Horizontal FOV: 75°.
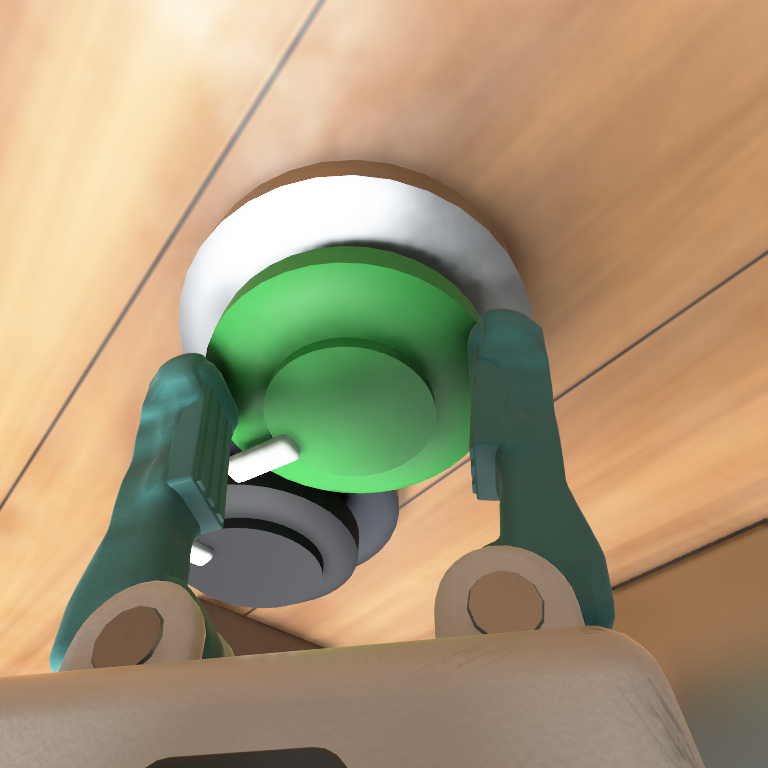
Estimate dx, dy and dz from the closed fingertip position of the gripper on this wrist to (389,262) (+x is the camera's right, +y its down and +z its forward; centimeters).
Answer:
(1.0, -2.4, -1.0)

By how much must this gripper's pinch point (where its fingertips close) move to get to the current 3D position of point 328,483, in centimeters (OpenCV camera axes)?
(-0.8, 3.3, 2.7)

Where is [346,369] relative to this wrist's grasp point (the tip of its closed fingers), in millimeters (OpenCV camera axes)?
(0, 0, -4)

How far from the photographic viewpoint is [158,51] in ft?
0.377

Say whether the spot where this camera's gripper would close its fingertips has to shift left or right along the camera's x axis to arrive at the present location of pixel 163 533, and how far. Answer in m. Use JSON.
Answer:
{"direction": "left", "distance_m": 0.028}

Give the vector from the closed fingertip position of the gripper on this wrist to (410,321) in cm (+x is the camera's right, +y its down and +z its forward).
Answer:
(1.5, -1.1, -0.8)

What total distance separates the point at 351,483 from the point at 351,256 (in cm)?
6.9

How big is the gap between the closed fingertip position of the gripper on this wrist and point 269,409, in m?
0.023

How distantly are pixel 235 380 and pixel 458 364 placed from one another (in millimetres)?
56

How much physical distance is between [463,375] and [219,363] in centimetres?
6.1

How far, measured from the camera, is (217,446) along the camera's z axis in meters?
0.107

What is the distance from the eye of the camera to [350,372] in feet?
0.390

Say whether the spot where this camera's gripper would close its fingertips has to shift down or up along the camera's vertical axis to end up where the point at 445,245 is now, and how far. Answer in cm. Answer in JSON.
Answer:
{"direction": "up", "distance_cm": 3.2}

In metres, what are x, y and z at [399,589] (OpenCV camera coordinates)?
(0.008, 0.106, 0.256)

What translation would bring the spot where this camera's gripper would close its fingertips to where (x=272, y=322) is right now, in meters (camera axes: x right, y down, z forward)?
(-0.017, -0.011, -0.007)

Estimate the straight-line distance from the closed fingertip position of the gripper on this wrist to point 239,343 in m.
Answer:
0.027

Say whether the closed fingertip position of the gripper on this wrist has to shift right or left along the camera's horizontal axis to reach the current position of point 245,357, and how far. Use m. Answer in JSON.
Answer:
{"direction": "left", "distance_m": 0.025}

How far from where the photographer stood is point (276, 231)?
12.4cm

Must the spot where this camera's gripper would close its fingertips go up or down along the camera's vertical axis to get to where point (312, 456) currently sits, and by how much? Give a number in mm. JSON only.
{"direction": "down", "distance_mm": 23}

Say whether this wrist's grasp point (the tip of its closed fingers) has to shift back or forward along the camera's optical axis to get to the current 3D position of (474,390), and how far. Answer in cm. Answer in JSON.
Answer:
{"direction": "back", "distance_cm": 2.3}
